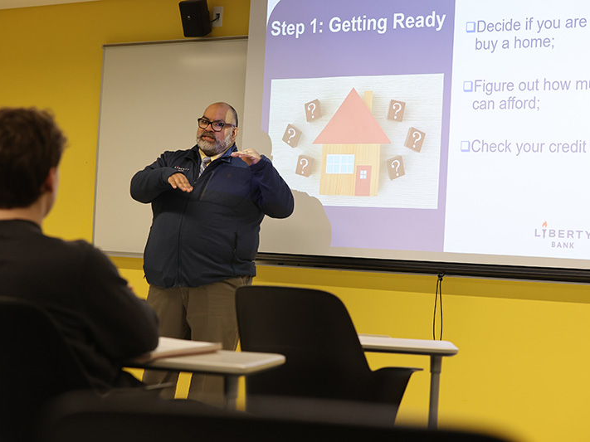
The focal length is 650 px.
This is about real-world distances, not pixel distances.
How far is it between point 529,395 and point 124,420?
10.3 ft

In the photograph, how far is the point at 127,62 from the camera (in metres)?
4.34

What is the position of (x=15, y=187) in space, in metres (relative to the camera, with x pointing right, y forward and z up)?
(-0.56, 1.31, 0.07)

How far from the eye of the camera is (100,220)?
14.3ft

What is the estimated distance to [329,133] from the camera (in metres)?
3.65

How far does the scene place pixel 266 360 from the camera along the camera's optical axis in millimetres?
1489

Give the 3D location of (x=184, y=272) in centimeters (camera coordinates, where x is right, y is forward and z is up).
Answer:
(-53, 312, -25)

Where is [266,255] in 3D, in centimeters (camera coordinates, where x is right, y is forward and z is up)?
(-16, 378, -20)

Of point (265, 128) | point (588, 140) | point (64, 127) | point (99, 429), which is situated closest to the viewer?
point (99, 429)

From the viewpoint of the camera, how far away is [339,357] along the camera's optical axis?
2.01 metres

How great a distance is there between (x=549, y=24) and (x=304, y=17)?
1334mm

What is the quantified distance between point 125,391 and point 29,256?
32 cm

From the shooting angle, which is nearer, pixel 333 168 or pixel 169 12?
pixel 333 168

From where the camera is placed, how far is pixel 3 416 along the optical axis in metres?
1.18

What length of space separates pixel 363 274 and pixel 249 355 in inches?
87.1

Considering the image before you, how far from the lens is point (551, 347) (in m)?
3.37

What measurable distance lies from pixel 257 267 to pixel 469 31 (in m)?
1.79

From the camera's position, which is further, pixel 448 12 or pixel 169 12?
pixel 169 12

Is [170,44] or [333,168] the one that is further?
[170,44]

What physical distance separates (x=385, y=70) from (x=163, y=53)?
1555 millimetres

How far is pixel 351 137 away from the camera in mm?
3604

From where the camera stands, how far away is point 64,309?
4.11 ft

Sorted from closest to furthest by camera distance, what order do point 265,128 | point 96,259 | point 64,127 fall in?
point 96,259 < point 265,128 < point 64,127
